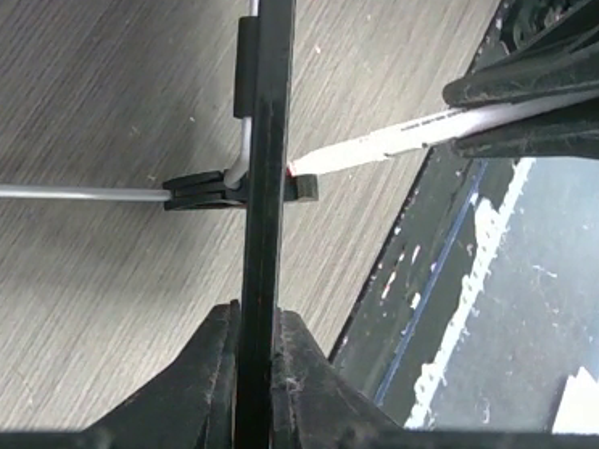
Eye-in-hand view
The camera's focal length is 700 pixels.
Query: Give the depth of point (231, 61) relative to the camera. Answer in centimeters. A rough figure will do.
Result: 33 centimeters.
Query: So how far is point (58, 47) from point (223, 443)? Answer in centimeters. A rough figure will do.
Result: 23 centimeters.
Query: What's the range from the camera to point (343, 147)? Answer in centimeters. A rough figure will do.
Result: 24 centimeters.
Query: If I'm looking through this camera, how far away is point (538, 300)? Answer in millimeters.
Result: 647 millimeters.
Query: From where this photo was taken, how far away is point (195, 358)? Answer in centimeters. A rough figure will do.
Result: 11 centimeters.
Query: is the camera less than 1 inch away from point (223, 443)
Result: No.
